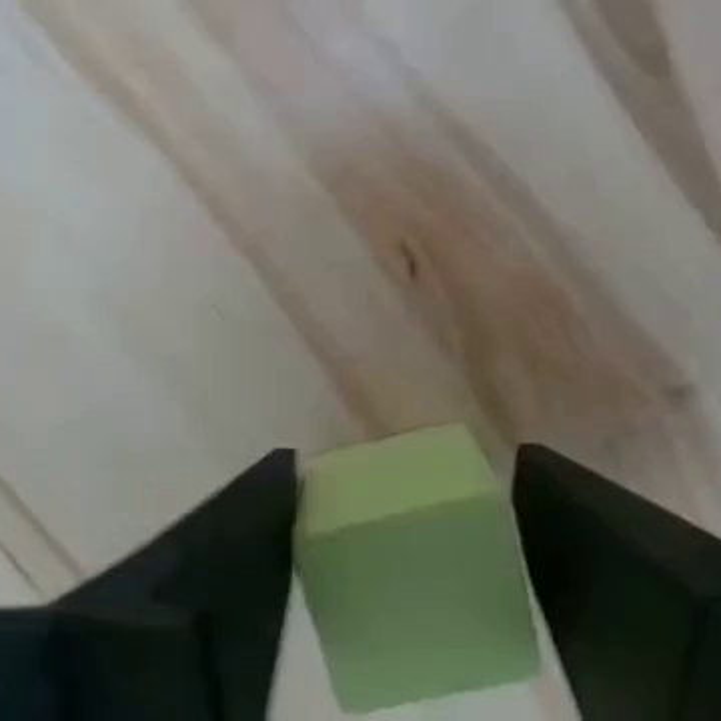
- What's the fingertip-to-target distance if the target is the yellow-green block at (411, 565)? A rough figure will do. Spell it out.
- Three centimetres
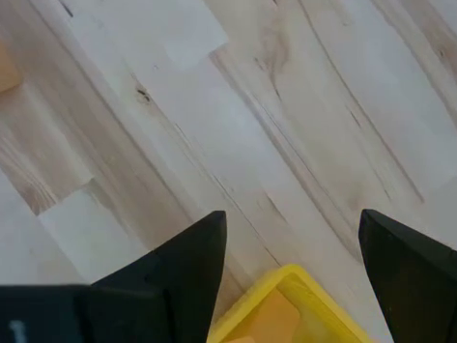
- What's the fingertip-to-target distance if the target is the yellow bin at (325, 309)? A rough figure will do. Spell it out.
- Nine centimetres
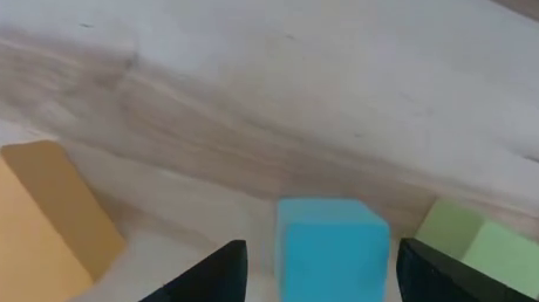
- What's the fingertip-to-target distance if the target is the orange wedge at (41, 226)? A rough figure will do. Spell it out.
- Eight centimetres
